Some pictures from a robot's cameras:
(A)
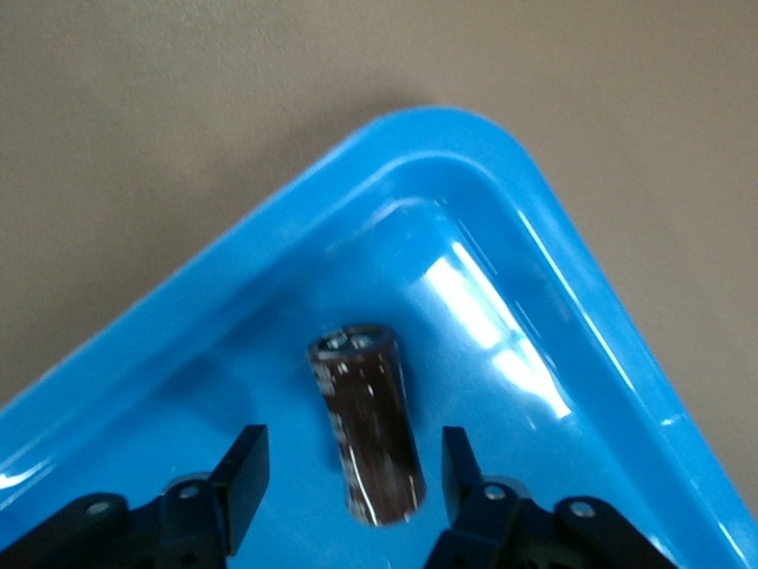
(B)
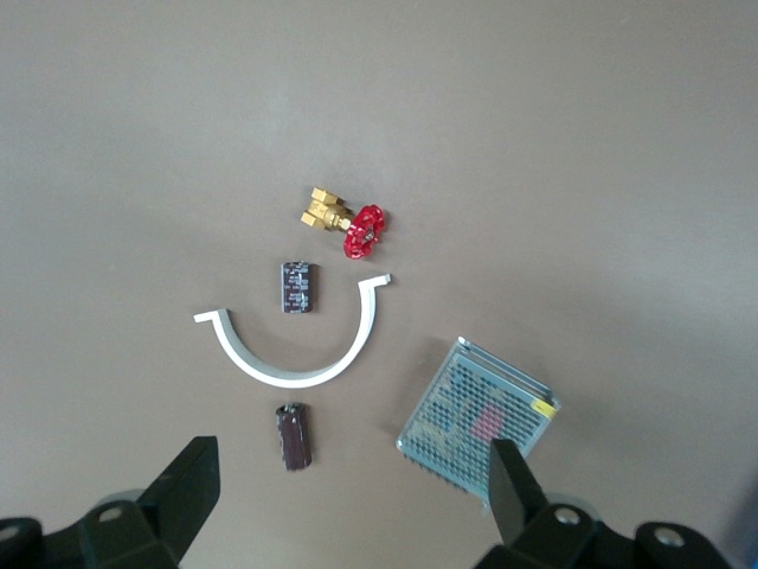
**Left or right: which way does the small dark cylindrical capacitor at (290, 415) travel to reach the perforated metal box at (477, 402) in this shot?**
right

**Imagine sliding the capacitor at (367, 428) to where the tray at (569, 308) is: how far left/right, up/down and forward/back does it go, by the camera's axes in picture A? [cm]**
6 cm to the right / 4 cm up / 0 cm back

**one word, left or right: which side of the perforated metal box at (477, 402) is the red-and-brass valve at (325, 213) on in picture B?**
left

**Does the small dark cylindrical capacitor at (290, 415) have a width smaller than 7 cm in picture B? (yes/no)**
yes

